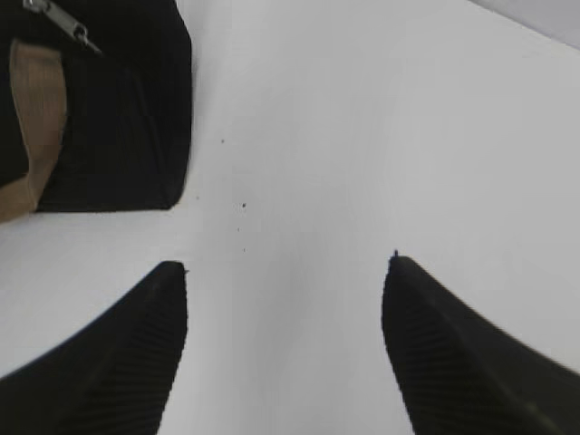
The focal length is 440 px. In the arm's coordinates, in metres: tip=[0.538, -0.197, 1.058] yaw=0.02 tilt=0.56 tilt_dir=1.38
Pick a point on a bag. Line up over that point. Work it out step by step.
Bag: at (113, 154)
Where the gripper would land: (238, 266)
Gap right in the picture ≈ -0.094 m
Gap up in the picture ≈ 0.084 m
Picture right, in the arm's axes = (cos(yaw), sin(yaw)) = (cos(0.02), sin(0.02)) = (1.000, 0.020)
Picture up, in the arm's axes = (-sin(yaw), cos(yaw)) = (-0.020, 1.000)
Move = gap right × picture right + gap up × picture up = -0.094 × (1.000, 0.020) + 0.084 × (-0.020, 1.000) = (-0.096, 0.082) m
Target = tip + move = (0.538, -0.197) + (-0.096, 0.082) = (0.442, -0.115) m
Distance to move = √((-0.096)² + 0.082²) = 0.126 m
Lined up before the move (within 0.02 m)? 0.126 ≥ 0.02, so no
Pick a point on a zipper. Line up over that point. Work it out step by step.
Zipper: at (69, 24)
Where the gripper would land: (238, 266)
Gap right in the picture ≈ -0.101 m
Gap up in the picture ≈ 0.138 m
Picture right, in the arm's axes = (cos(yaw), sin(yaw)) = (cos(0.02), sin(0.02)) = (1.000, 0.020)
Picture up, in the arm's axes = (-sin(yaw), cos(yaw)) = (-0.020, 1.000)
Move = gap right × picture right + gap up × picture up = -0.101 × (1.000, 0.020) + 0.138 × (-0.020, 1.000) = (-0.104, 0.136) m
Target = tip + move = (0.538, -0.197) + (-0.104, 0.136) = (0.434, -0.061) m
Distance to move = √((-0.104)² + 0.136²) = 0.171 m
Lined up before the move (within 0.02 m)? 0.171 ≥ 0.02, so no
